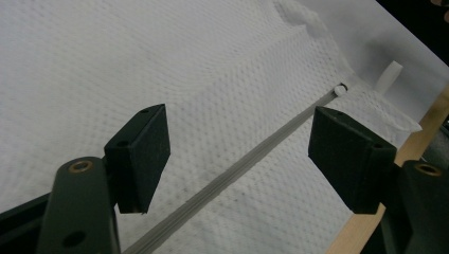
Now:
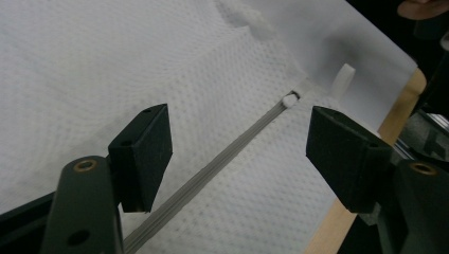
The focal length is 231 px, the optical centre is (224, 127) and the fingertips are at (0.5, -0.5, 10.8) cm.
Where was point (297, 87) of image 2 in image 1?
[345, 80]
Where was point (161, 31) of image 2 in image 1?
[230, 24]
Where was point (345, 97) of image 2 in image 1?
[390, 92]
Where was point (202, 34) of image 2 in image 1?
[265, 29]
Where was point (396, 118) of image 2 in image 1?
[431, 120]
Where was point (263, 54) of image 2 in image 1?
[316, 50]
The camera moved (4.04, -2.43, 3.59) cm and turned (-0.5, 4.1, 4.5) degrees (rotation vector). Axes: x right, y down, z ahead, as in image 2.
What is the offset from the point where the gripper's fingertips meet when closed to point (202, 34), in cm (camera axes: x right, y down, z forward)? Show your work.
Same point in image 1: (265, 29)
Lens distortion: small
Corrected for the turn = (265, 29) rotated by (0.5, -4.1, -4.5) degrees = (240, 25)
Disparity in x = 240 - 202 = 38 px
Pixels from centre = 240 - 224 = 16 px
Depth = (focal length * move right - pixels from centre * move ahead) / disparity = (231 * 4.04 - 16 * 3.59) / 38 = (933.24 - 57.44) / 38 = 875.8 / 38 = 23.0 cm
Right of the camera = (x - centre x) * depth / focal length = (202 - 224) * 23.0 / 231 = -2.2 cm
Down from the camera = (y - centre y) * depth / focal length = (34 - 127) * 23.0 / 231 = -9.3 cm
From the fingertips = (right, down, depth) - fingertips = (-2.2, -9.3, 23.0) - (0.5, -0.5, 10.8) = (-2.7, -8.8, 12.2) cm
Is that point where the fingertips would close? no
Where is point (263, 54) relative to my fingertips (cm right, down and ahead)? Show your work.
Same point in image 1: (316, 50)
Lens distortion: small
Corrected for the turn = (316, 50) rotated by (0.5, -4.1, -4.5) degrees = (291, 43)
Disparity in x = 291 - 263 = 28 px
Pixels from centre = 291 - 224 = 67 px
Depth = (focal length * move right - pixels from centre * move ahead) / disparity = (231 * 4.04 - 67 * 3.59) / 28 = (933.24 - 240.53) / 28 = 692.71 / 28 = 24.7 cm
Right of the camera = (x - centre x) * depth / focal length = (263 - 224) * 24.7 / 231 = 4.2 cm
Down from the camera = (y - centre y) * depth / focal length = (54 - 127) * 24.7 / 231 = -7.8 cm
From the fingertips = (right, down, depth) - fingertips = (4.2, -7.8, 24.7) - (0.5, -0.5, 10.8) = (3.7, -7.3, 13.9) cm
Is that point where the fingertips would close? no
